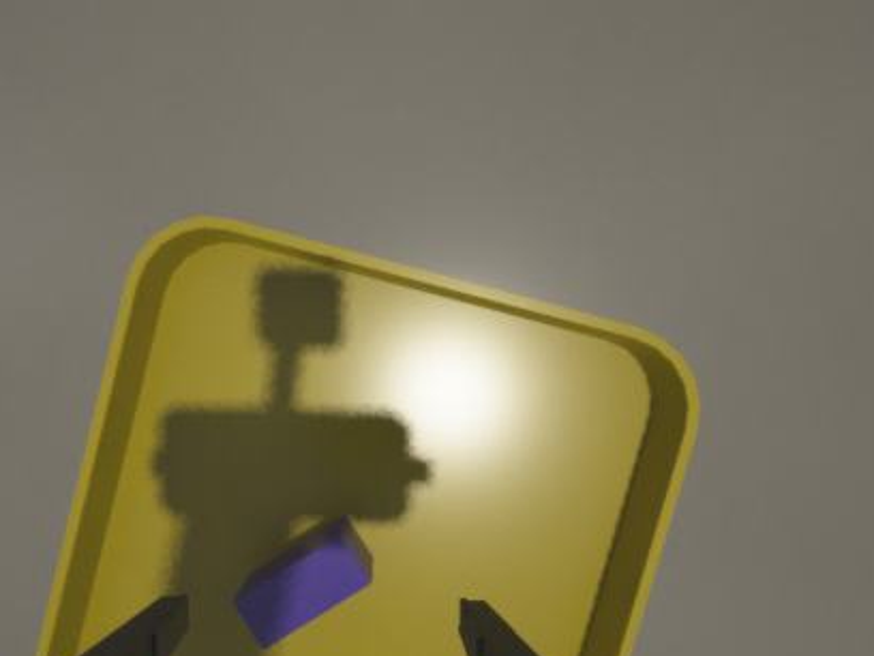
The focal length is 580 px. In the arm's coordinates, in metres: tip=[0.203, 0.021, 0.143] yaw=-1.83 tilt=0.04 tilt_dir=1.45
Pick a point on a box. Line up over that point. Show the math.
Box: at (305, 582)
Spot straight below the gripper: (354, 489)
Gap right in the image ≈ -0.021 m
Gap up in the image ≈ -0.037 m
Image right, in the arm's axes = (cos(yaw), sin(yaw)) = (cos(-1.83), sin(-1.83)) = (-0.256, -0.967)
Image up, in the arm's axes = (-sin(yaw), cos(yaw)) = (0.967, -0.256)
Move = gap right * image right + gap up * image up = -0.021 * (-0.256, -0.967) + (-0.037) * (0.967, -0.256) = (-0.030, 0.030) m
Target = tip + move = (0.203, 0.021) + (-0.030, 0.030) = (0.173, 0.051) m
Distance to move = sqrt((-0.030)^2 + 0.030^2) = 0.042 m
Lined up to begin with (within 0.02 m)? 0.042 >= 0.02, so no
